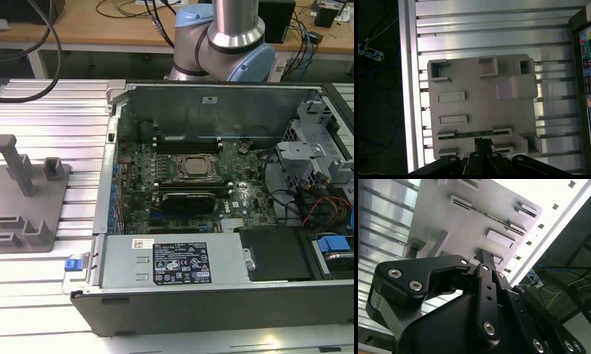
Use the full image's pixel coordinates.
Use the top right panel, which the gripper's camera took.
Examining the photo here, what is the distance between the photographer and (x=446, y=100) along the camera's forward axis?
291 mm

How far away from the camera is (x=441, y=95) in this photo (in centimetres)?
29.0

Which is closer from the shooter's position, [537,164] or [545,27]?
[537,164]

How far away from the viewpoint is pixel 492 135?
0.279 m

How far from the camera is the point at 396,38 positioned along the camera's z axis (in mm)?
1141

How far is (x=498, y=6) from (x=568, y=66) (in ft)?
0.673

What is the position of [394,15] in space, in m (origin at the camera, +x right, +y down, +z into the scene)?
(-0.640, -0.598, 1.151)

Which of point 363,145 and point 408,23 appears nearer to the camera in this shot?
point 408,23

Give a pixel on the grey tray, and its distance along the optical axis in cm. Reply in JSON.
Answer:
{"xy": [478, 106], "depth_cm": 30.0}

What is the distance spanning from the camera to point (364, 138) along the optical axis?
1099mm

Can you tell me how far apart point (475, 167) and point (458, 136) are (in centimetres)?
19.5

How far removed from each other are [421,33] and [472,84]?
0.159m

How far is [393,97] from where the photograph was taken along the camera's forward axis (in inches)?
44.06

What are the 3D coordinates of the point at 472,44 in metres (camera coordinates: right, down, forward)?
(-0.002, -0.098, 0.313)

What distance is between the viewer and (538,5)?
12.57 inches

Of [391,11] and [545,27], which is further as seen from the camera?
[391,11]

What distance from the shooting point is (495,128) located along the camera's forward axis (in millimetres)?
287

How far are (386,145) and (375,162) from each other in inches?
6.07
